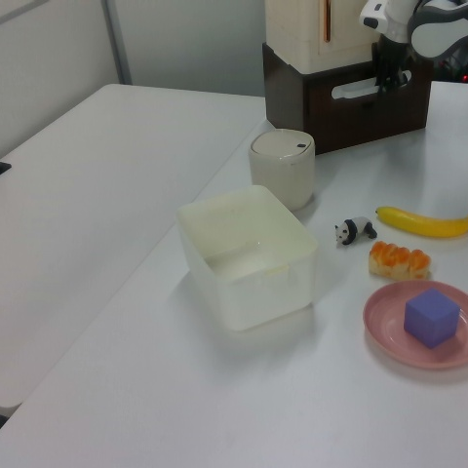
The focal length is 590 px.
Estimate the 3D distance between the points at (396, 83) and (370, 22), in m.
0.15
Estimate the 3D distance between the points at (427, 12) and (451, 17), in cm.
4.9
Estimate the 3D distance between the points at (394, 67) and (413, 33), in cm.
20.8
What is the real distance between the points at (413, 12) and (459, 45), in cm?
14.6
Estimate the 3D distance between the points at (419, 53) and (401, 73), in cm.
18.8
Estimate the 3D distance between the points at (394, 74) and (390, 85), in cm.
2.9
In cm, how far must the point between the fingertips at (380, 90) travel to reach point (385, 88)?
3.8
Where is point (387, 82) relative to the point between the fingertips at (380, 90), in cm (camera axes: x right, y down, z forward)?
0.5, -0.4, -5.5
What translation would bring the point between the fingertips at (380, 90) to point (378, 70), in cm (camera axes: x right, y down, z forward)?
-1.3, -3.5, -4.2
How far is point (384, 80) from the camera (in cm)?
134.6
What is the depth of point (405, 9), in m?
1.15
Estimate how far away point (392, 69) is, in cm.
130.2
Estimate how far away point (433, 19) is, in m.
1.05
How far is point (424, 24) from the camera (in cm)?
106.1
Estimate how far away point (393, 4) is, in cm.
117.0
